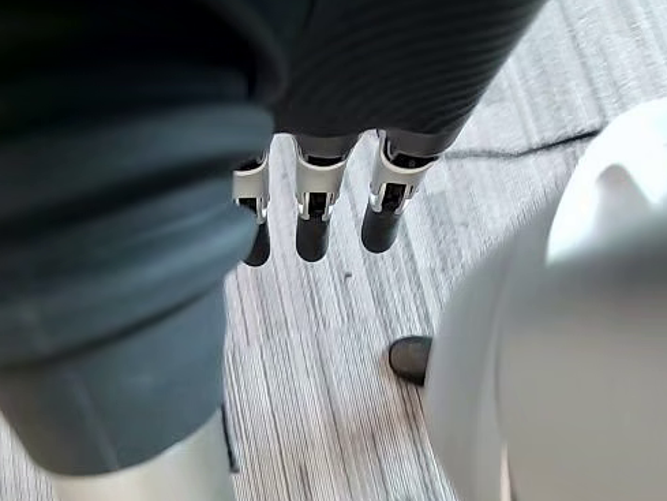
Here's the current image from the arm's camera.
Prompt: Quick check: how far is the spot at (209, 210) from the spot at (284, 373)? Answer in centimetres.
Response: 52.9 cm

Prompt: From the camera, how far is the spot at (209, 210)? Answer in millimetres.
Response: 58 mm

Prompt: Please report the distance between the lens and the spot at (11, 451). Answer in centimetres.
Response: 55.0 cm

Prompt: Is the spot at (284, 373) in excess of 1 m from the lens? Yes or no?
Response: No

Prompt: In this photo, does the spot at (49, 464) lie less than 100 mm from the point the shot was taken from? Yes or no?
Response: Yes

